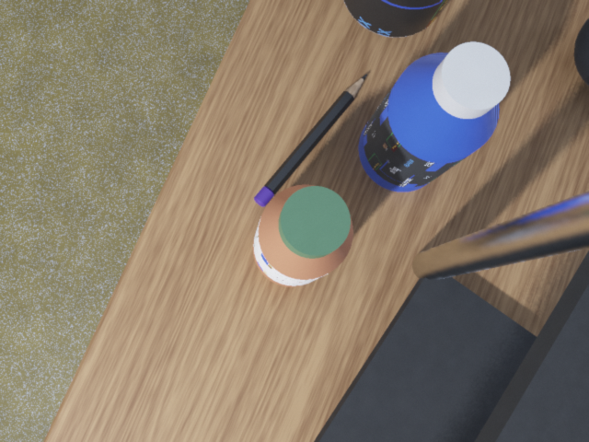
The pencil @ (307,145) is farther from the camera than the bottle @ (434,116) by 9.1 cm.
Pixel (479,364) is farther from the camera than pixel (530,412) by 19.5 cm.
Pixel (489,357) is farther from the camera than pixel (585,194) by 17.0 cm.
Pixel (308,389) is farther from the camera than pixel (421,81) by 7.3 cm.
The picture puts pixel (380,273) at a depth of 39.3 cm.
